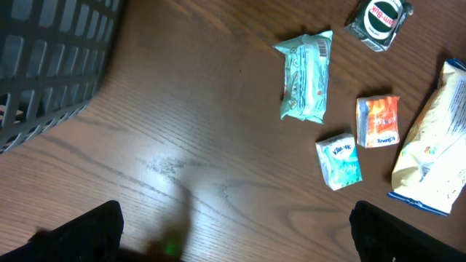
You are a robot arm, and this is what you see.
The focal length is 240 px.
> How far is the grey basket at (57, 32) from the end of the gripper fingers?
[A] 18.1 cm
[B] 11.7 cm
A
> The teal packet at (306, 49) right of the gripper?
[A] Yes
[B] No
A
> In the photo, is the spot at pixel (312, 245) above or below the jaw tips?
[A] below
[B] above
A
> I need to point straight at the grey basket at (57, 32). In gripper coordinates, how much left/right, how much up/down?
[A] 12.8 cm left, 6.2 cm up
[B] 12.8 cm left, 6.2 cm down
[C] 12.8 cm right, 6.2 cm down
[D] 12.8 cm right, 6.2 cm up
A
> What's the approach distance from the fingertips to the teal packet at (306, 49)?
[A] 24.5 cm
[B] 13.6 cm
A
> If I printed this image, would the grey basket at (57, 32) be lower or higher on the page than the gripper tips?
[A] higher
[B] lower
A
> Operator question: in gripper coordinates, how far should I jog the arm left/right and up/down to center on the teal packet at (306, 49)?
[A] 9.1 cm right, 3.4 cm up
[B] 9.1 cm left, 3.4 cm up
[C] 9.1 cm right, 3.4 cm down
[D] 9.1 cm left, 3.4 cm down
A
